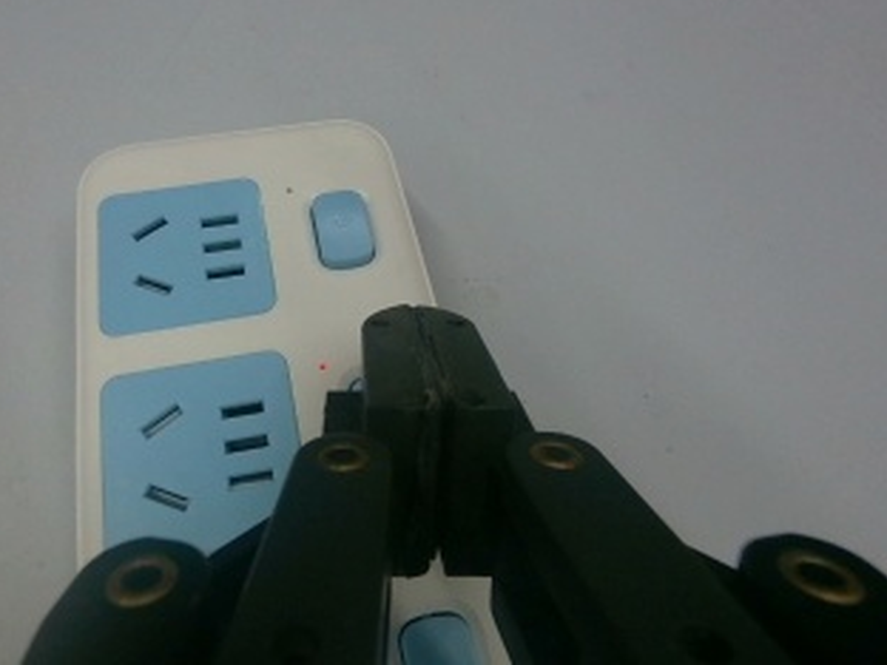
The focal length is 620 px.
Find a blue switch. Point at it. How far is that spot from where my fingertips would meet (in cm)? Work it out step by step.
Where the fingertips would meet: pixel (406, 359), depth ~ 11.2 cm
Blue switch: pixel (342, 228), depth ~ 12.7 cm
Forward = object depth - fingertip depth = 12.7 - 11.2 = 1.5 cm
Right of the fingertips ~ -1.2 cm
Down from the fingertips ~ -2.6 cm
Straight-line distance = sqrt(forward**2 + right**2 + down**2) = sqrt(1.5**2 + (-1.2)**2 + (-2.6)**2) = 3.2 cm
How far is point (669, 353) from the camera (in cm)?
15.1
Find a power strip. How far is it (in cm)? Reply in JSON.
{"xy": [183, 268], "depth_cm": 12.3}
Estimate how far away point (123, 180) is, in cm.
13.3
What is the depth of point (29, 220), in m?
0.161
